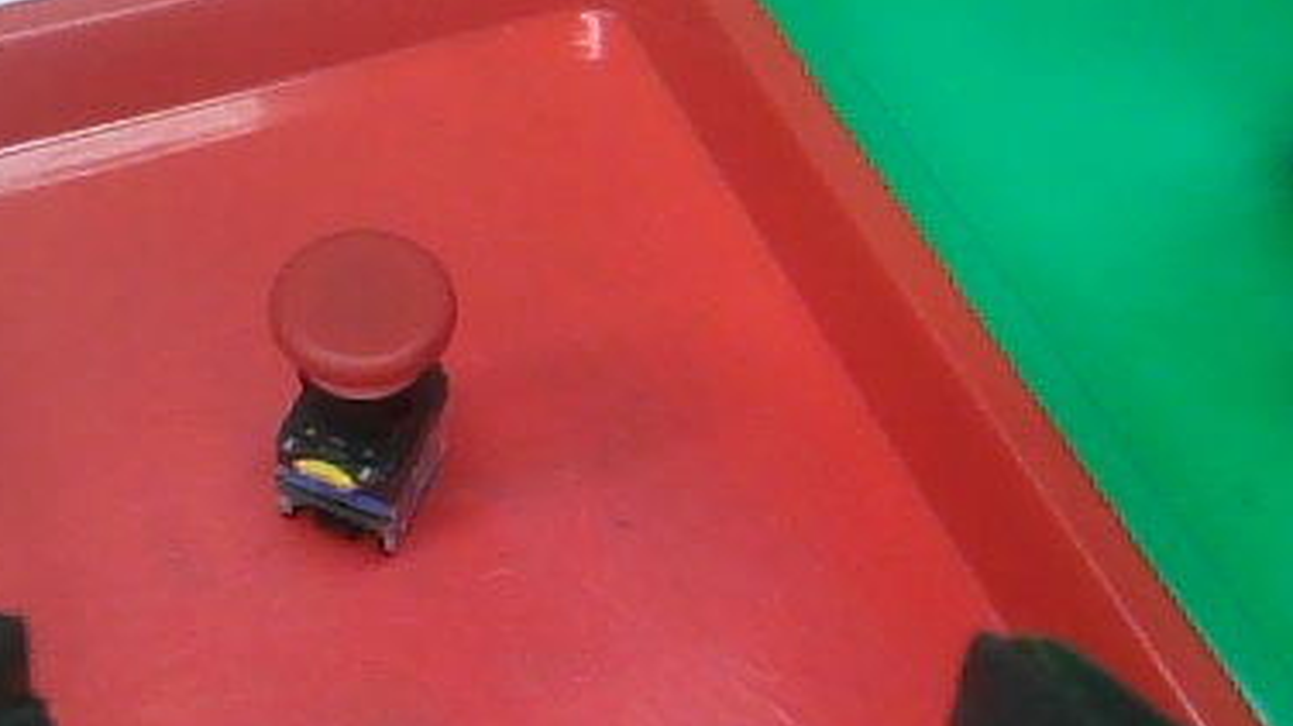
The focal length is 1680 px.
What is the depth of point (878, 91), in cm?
49.5
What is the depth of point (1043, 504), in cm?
38.2
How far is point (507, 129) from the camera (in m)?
0.474
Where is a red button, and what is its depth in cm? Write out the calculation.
Position in the image: (362, 311)
Edges: (302, 371), (424, 249)
Span in the image = √((424 − 302)² + (371 − 249)²) = 173 px
True span ≈ 3.6 cm
Depth = focal length × true span ÷ span in the image = 1680 × 3.6 ÷ 173 = 35.0 cm
